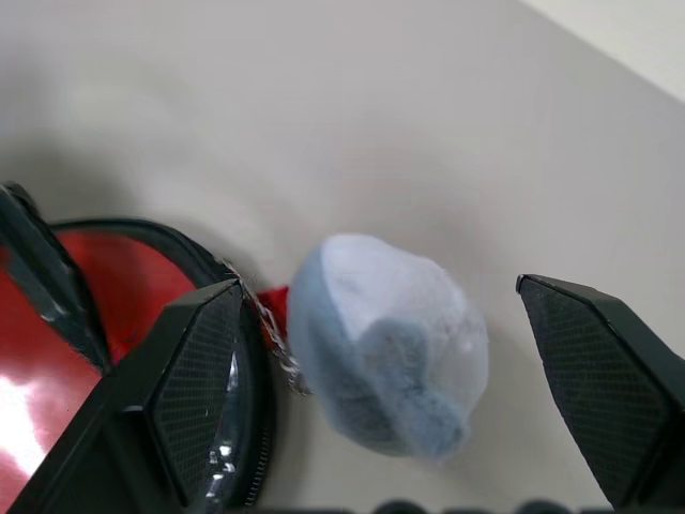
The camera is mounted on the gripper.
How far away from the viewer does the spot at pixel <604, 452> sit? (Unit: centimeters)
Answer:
7.4
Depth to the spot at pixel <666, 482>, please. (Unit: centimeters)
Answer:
6.2
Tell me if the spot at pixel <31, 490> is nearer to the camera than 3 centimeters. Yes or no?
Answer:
No
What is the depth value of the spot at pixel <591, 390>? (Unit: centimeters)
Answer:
7.7
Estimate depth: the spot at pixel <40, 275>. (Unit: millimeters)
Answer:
111
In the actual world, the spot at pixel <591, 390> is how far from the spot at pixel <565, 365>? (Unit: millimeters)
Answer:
9
